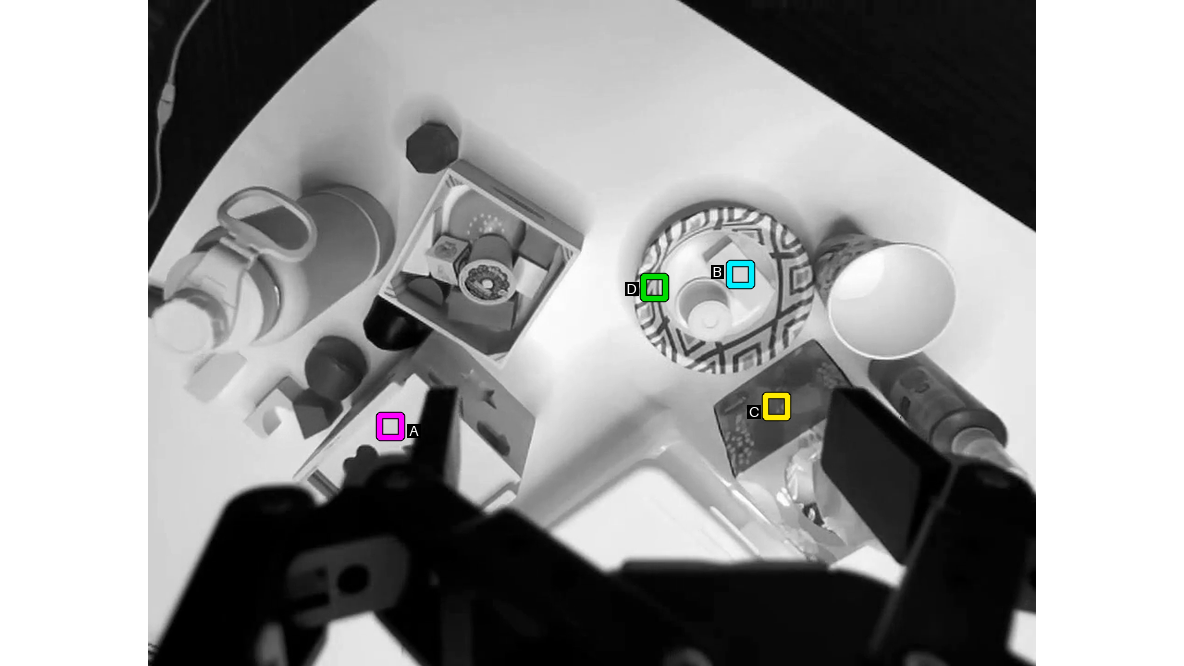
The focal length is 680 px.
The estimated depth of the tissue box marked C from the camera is 593 mm.
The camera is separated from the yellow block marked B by 580 mm.
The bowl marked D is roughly 152 mm across.
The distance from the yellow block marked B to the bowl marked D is 74 mm.
